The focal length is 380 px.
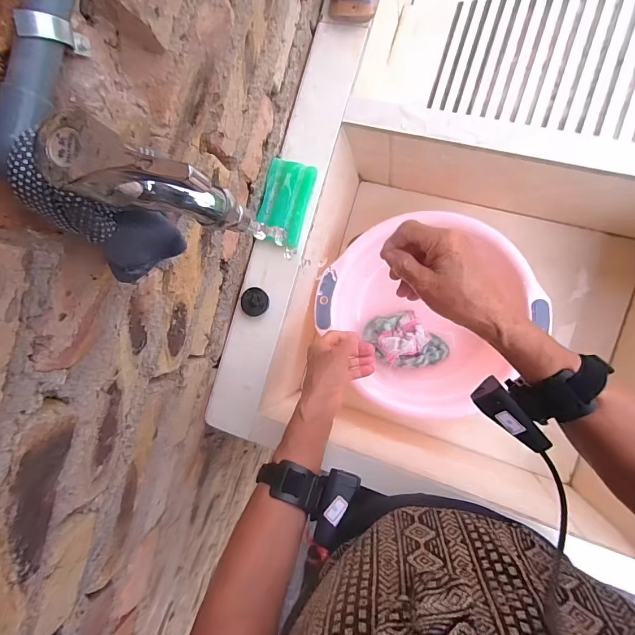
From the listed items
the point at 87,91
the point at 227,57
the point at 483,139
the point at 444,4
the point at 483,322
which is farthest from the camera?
the point at 444,4

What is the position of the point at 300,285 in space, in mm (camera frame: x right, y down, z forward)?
(-23, -45, 521)

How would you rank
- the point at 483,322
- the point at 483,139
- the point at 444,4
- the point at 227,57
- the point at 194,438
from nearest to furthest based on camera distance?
the point at 483,322 → the point at 227,57 → the point at 483,139 → the point at 194,438 → the point at 444,4

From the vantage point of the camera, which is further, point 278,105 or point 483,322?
point 278,105

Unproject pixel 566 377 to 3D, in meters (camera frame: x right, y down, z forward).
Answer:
(0.191, 0.046, 0.288)

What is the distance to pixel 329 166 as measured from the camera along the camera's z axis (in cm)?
49.2

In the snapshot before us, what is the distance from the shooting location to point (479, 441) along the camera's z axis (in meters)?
0.589

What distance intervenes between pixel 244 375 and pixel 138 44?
358 mm

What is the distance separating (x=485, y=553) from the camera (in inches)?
11.77

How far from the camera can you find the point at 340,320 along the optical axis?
0.596 meters

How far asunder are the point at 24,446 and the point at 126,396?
96mm

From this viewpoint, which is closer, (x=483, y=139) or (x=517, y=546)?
(x=517, y=546)

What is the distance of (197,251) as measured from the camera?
14.90 inches

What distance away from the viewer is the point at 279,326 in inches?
19.39

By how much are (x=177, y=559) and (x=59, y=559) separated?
31.9 centimetres

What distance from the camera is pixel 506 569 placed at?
0.925ft

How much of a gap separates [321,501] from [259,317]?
0.233 metres

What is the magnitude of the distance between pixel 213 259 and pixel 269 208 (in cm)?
11.6

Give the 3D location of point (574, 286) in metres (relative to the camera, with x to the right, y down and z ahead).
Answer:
(0.417, -0.051, 0.609)

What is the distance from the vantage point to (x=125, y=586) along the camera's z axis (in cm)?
44.6

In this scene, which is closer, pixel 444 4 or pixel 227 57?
pixel 227 57

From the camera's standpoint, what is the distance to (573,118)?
1.581ft

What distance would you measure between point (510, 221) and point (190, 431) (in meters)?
0.598
